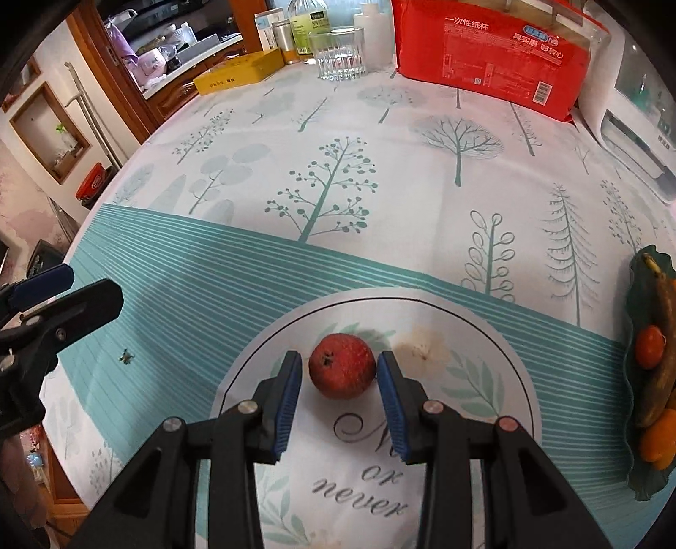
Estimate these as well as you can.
Query: Determine whether the point at (450, 378) is positioned farther from the camera than the point at (306, 317). (Y/N)
Result: N
Query: Find which of the point at (139, 333) and the point at (343, 117) lies farther from the camera.
Result: point at (343, 117)
Query: What's the depth to the point at (140, 403), in cm?
Result: 14.1
Query: Distance from the point at (343, 117) to the point at (450, 378), in cm?
Result: 26.7
Query: From this vantage point, how far off is the point at (256, 284), in cm?
Result: 16.6
